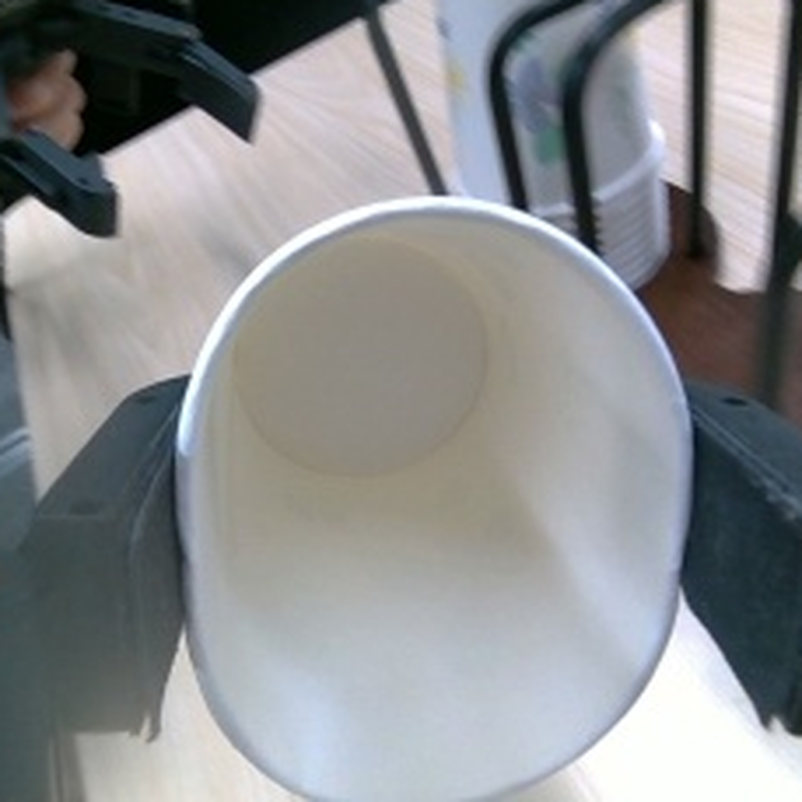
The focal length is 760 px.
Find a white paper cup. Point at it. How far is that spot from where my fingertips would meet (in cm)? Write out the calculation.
Where the fingertips would meet: pixel (423, 425), depth ≈ 11.2 cm
White paper cup: pixel (432, 425), depth ≈ 15.4 cm
Ahead = object depth − fingertip depth = 15.4 − 11.2 = 4.2 cm
Right of the fingertips ≈ 0.5 cm
Down from the fingertips ≈ 0.3 cm
Total distance = √(ahead² + right² + down²) = √(4.2² + 0.5² + 0.3²) = 4.2 cm
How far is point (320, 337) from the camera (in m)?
0.139
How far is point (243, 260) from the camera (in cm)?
39.1
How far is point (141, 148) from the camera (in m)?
0.529
